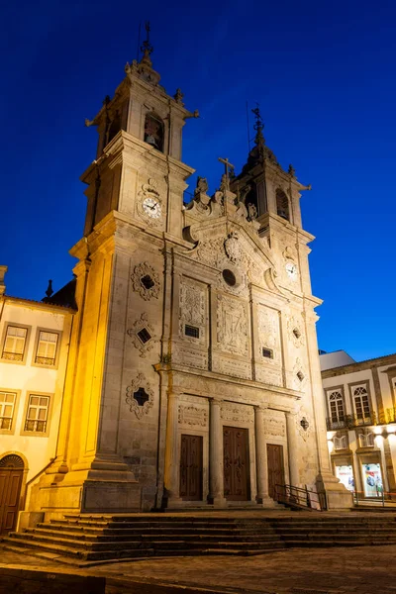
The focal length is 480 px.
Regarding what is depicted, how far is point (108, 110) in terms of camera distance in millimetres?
23250

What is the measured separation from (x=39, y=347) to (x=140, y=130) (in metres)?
10.5

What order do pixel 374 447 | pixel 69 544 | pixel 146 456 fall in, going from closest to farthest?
pixel 69 544, pixel 146 456, pixel 374 447

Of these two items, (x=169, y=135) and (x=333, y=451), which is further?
(x=333, y=451)

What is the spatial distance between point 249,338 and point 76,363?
26.8ft

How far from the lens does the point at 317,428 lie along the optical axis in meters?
23.7

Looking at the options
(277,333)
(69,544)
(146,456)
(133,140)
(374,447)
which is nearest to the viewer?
(69,544)

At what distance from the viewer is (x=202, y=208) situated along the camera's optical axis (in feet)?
75.2

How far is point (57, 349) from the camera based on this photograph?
60.7 feet

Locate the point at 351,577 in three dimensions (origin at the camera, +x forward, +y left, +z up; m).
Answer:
(7.36, -2.38, -4.33)

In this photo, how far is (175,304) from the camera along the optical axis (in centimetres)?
1945

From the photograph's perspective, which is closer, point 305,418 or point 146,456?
point 146,456

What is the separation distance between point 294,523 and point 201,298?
33.2 ft

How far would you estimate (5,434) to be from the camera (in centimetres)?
1638

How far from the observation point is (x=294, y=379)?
934 inches

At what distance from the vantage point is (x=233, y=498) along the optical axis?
1889 centimetres

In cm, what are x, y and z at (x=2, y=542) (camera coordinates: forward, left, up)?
(1361, 558, -700)

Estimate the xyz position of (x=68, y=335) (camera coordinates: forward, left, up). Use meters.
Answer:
(18.94, 5.13, -1.51)

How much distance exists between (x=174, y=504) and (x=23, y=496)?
17.0 feet

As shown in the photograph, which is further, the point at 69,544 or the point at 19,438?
the point at 19,438

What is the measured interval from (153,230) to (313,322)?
1134 cm

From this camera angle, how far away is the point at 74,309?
759 inches

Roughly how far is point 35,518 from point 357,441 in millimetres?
23275
